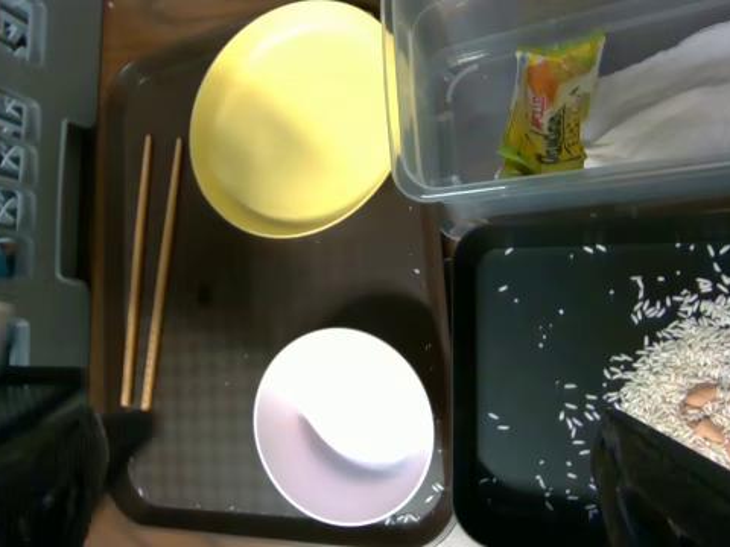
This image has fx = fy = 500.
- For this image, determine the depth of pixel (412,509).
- Approx. 33.1 cm.
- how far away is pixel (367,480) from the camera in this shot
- Approx. 32.8 cm.
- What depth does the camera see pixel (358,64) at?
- Approx. 37.3 cm.
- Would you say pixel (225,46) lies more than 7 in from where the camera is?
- Yes.
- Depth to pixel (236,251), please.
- Approx. 39.5 cm.
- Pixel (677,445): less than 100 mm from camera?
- Yes.
